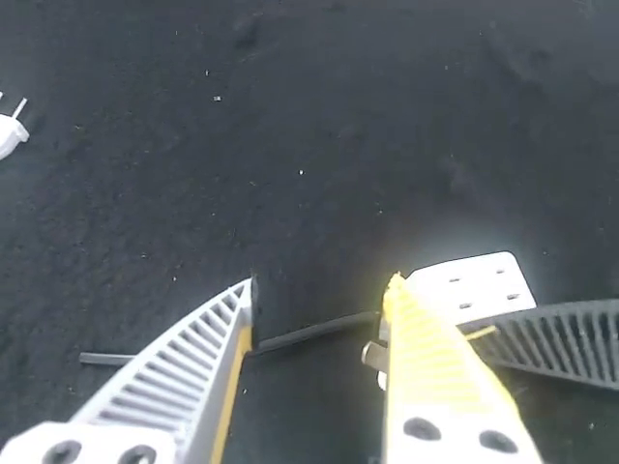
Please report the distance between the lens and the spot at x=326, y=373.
Seen from the camera, the spot at x=326, y=373 lies at a depth of 7.2 inches.
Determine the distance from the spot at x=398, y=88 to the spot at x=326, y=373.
From the spot at x=398, y=88 to the spot at x=326, y=373 it is 7.1 inches.
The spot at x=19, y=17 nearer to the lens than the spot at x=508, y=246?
no
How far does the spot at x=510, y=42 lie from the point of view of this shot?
The z-distance from the camera to the spot at x=510, y=42 is 12.2 inches.
